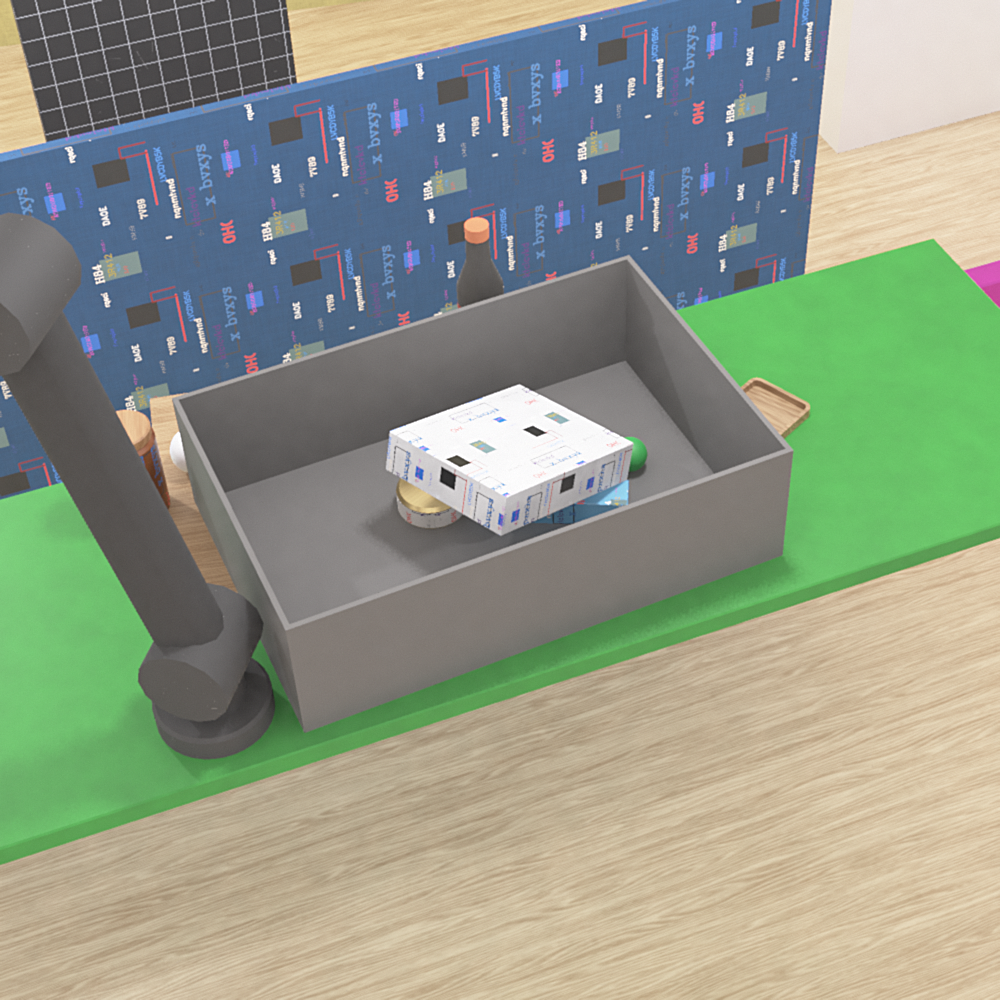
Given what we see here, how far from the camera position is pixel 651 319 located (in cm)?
226.8

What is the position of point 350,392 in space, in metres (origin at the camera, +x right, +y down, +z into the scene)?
(-0.183, -0.132, 2.229)

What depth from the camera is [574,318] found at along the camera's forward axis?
2.31m

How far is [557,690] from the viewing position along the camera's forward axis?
10.404ft

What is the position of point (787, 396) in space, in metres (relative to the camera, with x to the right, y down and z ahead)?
(0.368, -0.132, 2.325)

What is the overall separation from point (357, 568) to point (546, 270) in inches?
32.77

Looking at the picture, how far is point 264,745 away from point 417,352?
540mm

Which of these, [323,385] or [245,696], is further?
[323,385]

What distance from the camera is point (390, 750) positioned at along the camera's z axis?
3093 millimetres

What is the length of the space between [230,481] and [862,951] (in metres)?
1.26

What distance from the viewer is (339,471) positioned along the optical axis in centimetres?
226.8

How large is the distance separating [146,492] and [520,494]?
1.466 ft

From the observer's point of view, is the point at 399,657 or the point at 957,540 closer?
the point at 399,657

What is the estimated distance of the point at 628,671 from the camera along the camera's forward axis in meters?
3.19

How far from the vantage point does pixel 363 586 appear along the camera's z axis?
2.13m

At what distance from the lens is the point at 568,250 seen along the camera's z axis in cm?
280.6

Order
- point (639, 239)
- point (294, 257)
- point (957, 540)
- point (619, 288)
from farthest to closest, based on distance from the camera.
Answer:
point (639, 239) → point (294, 257) → point (619, 288) → point (957, 540)
